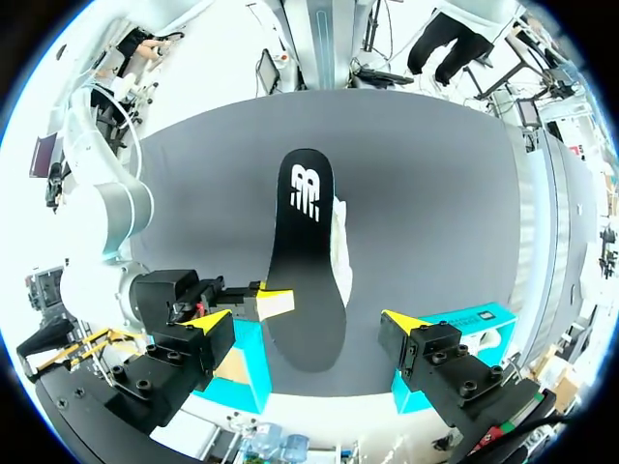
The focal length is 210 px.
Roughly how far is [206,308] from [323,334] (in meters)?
0.129

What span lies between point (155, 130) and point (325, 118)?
1.907 m

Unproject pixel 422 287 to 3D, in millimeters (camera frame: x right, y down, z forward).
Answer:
(313, 139, 487)

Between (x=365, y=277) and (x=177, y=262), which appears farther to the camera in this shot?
(x=177, y=262)

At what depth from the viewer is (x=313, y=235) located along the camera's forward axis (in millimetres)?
202

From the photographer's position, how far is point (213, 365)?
0.073m

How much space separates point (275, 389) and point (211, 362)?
0.709 metres

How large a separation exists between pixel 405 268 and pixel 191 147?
2.381 ft

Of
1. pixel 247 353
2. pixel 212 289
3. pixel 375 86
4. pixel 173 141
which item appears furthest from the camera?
pixel 375 86

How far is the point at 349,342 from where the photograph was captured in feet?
1.728

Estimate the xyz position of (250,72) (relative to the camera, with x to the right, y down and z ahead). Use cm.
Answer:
(-46.1, -132.6, 121.2)

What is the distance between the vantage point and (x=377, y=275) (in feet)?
1.637

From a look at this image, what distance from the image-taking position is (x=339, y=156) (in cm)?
48.2

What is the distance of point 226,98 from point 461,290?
184.7 cm

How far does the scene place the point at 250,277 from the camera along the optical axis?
0.541 m

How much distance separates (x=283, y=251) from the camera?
20.2 cm

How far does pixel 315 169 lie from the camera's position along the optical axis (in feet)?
0.676

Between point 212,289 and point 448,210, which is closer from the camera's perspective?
point 212,289

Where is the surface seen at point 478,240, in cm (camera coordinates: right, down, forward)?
(50.6, 1.0, 45.3)

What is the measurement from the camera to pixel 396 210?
478 millimetres

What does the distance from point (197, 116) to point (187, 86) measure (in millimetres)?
1511

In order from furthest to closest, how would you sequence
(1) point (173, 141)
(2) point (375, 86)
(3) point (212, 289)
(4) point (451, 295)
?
(2) point (375, 86), (1) point (173, 141), (4) point (451, 295), (3) point (212, 289)

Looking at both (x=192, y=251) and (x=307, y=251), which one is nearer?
(x=307, y=251)
